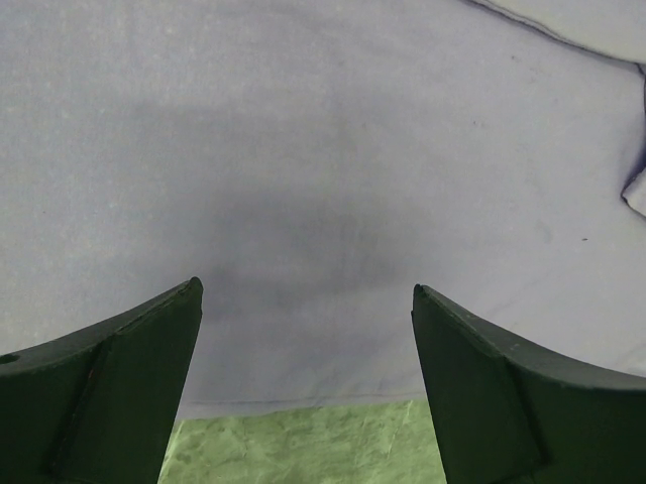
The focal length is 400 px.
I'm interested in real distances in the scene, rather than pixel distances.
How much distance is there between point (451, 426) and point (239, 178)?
0.148 metres

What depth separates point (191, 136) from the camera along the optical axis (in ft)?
0.626

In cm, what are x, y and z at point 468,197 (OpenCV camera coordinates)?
(9.1, -2.9, 24.4)

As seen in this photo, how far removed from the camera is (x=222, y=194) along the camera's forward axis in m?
0.199

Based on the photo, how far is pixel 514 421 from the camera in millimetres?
70

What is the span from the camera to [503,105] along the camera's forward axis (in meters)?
0.243

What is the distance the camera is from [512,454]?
0.072 metres

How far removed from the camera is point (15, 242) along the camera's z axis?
0.175 m

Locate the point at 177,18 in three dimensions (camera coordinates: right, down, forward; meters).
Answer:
(-0.067, -0.105, 0.182)

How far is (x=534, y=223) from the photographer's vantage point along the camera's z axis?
26.3cm

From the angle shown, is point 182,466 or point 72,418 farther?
point 182,466

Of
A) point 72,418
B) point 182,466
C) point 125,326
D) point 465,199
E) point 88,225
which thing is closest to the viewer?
point 72,418

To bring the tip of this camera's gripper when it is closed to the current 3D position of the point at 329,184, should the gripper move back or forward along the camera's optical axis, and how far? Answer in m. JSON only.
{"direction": "forward", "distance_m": 0.066}

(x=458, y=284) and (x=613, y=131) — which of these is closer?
(x=458, y=284)

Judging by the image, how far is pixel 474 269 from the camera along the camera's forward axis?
0.833 feet

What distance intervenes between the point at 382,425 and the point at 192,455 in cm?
11.5

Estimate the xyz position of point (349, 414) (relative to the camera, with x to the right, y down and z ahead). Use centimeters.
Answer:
(1.7, 10.5, 24.3)

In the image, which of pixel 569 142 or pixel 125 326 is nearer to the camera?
pixel 125 326

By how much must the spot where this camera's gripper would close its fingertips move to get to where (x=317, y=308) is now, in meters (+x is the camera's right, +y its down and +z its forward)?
(0.004, 0.018, 0.075)

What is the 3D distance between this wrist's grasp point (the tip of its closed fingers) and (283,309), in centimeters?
7.3

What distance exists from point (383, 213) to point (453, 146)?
0.060 meters

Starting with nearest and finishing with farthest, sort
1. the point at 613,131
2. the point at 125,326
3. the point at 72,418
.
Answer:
the point at 72,418
the point at 125,326
the point at 613,131

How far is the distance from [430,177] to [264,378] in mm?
150

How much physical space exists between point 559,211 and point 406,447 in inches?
7.50

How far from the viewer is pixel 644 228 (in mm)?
299

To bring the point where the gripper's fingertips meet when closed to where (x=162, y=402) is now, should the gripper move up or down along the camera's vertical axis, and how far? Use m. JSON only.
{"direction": "down", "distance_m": 0.028}

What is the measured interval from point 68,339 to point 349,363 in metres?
0.172
